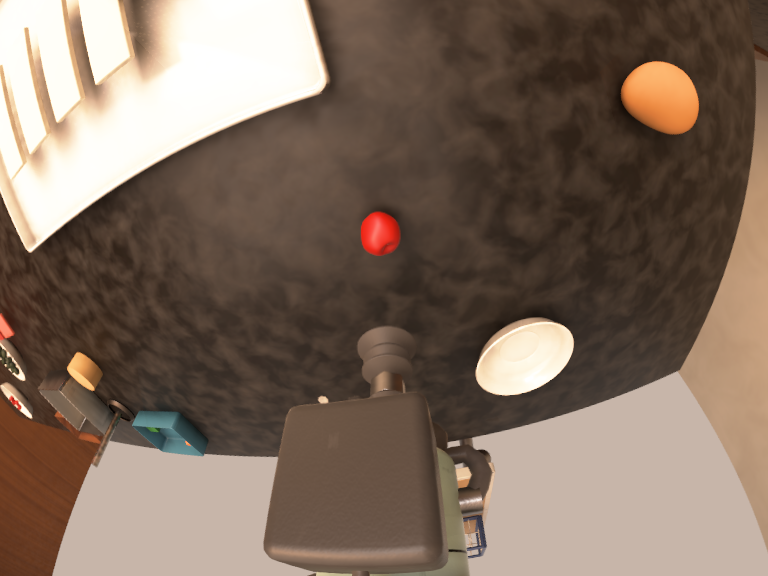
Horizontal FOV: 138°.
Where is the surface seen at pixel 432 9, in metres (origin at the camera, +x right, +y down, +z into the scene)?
(0.046, -0.267, 0.222)

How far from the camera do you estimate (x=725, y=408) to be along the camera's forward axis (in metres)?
1.230

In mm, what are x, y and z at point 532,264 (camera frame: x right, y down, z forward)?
(194, -31, 387)

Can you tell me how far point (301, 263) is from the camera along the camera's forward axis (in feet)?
1.255

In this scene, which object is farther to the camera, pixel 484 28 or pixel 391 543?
pixel 484 28

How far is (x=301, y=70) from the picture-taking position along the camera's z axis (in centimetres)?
25.2

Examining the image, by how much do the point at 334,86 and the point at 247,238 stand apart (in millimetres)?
203

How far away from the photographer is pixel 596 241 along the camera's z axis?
366 millimetres

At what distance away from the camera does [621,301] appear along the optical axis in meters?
0.427

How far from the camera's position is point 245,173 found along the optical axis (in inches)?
12.40

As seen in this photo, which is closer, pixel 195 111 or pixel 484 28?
pixel 484 28

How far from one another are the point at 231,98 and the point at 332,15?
0.431 ft

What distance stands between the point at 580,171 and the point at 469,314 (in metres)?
0.241

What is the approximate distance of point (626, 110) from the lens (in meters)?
0.263

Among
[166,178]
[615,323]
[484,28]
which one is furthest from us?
[615,323]

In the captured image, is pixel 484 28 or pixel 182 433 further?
pixel 182 433

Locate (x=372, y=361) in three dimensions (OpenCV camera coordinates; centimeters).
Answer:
(-0.4, 2.8, 11.8)

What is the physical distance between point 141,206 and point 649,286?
30.69 inches

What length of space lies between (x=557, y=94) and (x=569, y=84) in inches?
0.82

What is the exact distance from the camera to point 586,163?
307 millimetres

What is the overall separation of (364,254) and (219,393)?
0.417 metres

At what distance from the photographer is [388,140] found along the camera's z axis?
302mm

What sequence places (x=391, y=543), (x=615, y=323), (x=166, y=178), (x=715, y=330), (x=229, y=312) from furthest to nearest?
(x=715, y=330) > (x=615, y=323) > (x=229, y=312) > (x=166, y=178) > (x=391, y=543)
